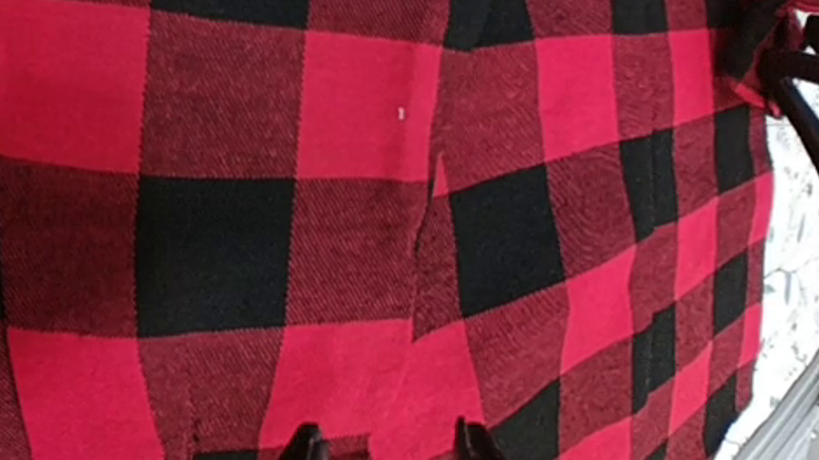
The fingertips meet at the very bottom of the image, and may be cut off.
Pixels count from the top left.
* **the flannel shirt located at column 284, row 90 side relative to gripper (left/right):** Left
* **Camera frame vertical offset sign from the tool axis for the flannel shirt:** Up
